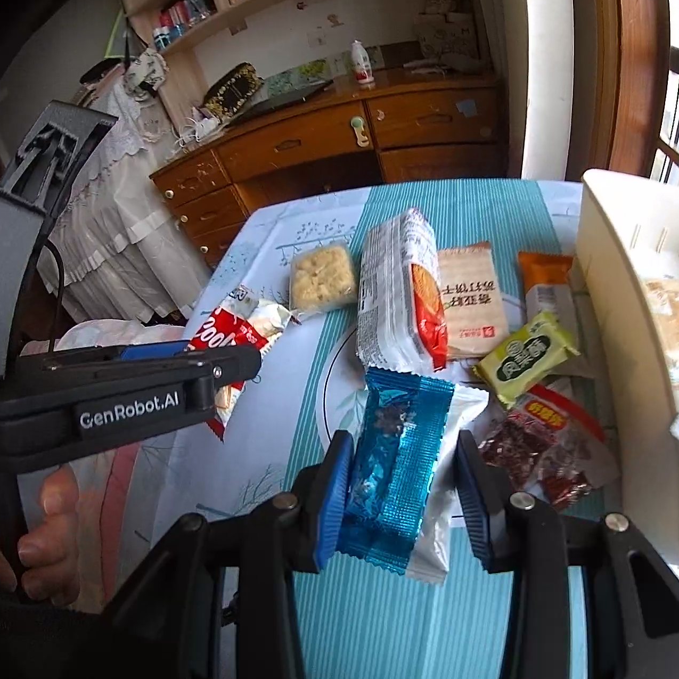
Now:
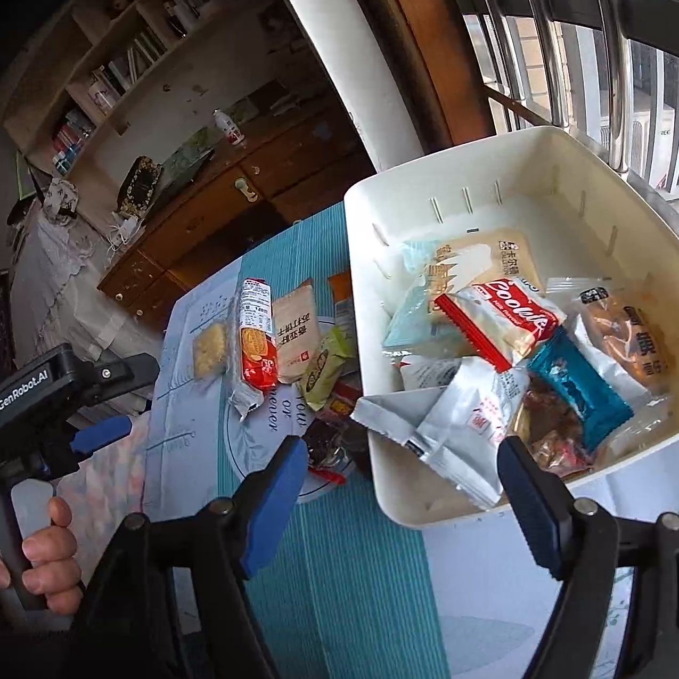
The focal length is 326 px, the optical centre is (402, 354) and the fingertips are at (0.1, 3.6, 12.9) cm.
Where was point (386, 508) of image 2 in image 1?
out of view
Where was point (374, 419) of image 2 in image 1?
out of view
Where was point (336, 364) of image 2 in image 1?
[560, 359]
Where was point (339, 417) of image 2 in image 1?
[546, 427]
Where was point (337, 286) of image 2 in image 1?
[539, 266]
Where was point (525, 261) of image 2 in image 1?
out of view
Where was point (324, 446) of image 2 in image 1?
[524, 460]
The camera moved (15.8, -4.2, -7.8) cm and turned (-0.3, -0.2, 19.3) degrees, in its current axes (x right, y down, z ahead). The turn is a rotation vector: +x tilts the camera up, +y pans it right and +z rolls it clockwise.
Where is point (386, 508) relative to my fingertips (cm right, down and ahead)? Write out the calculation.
Match in image 1: out of view, so can't triangulate
Depth ≈ 15.8 cm
Right of the camera ≈ -0.8 cm
Down from the camera ≈ 8.1 cm
From the fingertips = (right, down, depth) - fingertips = (-0.8, 8.1, 15.8) - (0.1, 3.6, 12.9) = (-0.9, 4.5, 2.9) cm
Is that point where the fingertips would close? no
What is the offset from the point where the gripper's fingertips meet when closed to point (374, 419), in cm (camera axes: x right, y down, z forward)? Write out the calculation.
Match in image 1: out of view, so can't triangulate
Depth ≈ 17.3 cm
Right of the camera = (x - centre x) × depth / focal length = (374 - 402) × 17.3 / 326 = -1.5 cm
Down from the camera = (y - centre y) × depth / focal length = (419 - 354) × 17.3 / 326 = 3.4 cm
From the fingertips = (right, down, depth) - fingertips = (-1.5, 3.4, 17.3) - (0.1, 3.6, 12.9) = (-1.6, -0.2, 4.4) cm
Is that point where the fingertips would close? no
